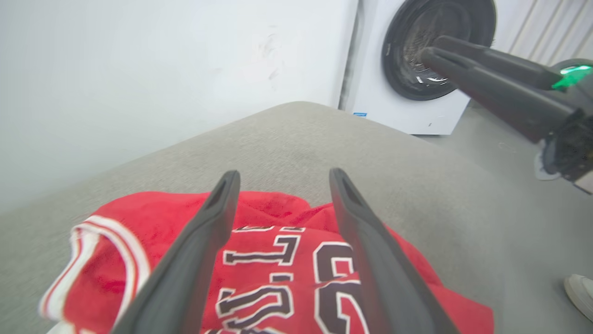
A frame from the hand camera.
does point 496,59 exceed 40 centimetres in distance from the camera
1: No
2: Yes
1
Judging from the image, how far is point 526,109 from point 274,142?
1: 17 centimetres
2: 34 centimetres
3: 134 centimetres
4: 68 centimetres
2
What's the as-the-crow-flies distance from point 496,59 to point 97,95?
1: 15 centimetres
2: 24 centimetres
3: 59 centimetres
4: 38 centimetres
3
